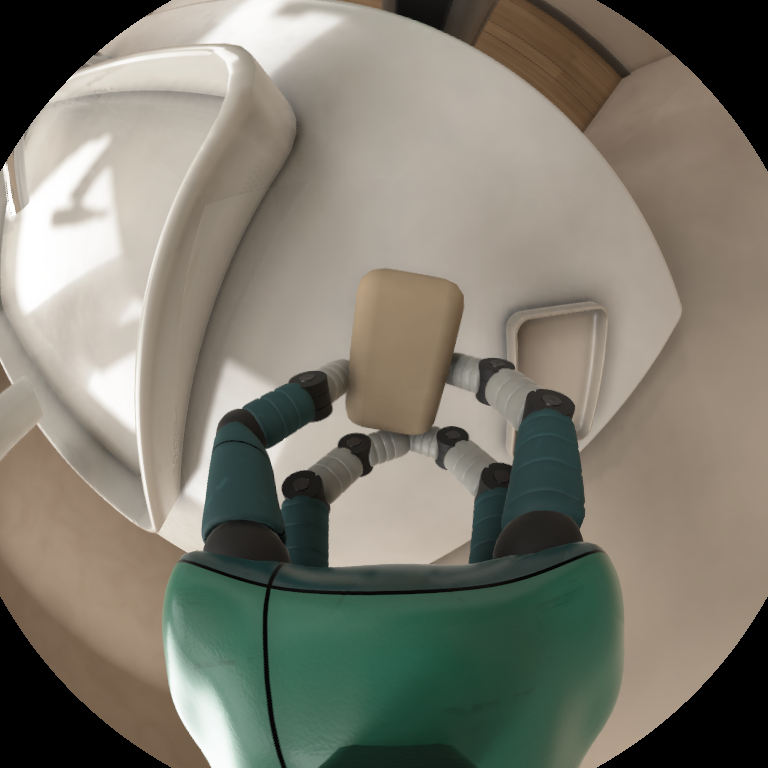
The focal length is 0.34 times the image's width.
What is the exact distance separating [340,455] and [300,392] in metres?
0.04

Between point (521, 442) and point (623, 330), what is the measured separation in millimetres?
215

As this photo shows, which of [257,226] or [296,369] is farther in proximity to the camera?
[296,369]

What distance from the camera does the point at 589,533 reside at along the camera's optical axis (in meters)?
0.21

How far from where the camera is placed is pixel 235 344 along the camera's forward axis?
0.18 metres

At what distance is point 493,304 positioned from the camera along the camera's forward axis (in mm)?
164

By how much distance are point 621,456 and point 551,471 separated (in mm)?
312

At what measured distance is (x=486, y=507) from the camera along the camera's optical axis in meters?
0.08

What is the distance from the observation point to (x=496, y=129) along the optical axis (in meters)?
0.10

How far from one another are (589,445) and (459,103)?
1.278ft

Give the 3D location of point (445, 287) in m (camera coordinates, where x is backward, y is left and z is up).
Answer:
(-0.095, -0.024, 0.037)

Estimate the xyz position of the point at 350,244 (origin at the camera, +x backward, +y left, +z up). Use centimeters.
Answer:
(-14.7, 2.1, 8.6)

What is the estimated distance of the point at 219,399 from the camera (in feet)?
0.65

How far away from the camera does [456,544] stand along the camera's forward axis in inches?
11.98

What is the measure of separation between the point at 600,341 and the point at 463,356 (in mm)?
146

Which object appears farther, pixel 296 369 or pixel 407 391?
pixel 296 369

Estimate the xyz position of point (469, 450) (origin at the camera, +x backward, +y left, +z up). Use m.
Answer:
(-0.111, -0.038, -0.030)

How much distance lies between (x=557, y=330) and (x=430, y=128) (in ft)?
0.55

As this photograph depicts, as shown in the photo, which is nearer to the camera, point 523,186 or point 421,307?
point 421,307

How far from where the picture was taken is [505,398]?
0.290ft

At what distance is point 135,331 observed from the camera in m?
0.17
